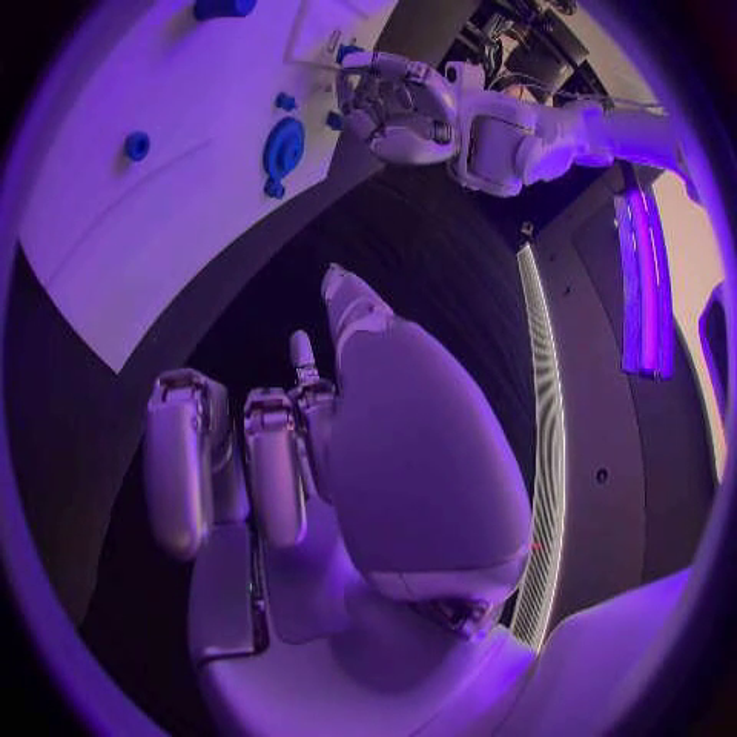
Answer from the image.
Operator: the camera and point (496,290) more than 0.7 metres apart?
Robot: Yes
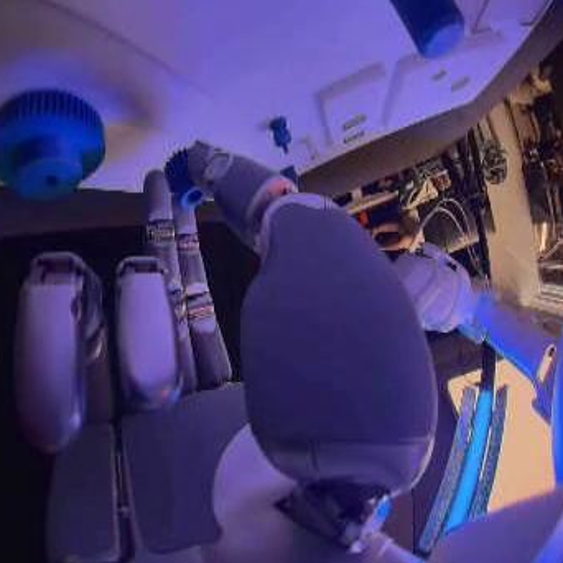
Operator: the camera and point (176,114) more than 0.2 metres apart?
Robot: No
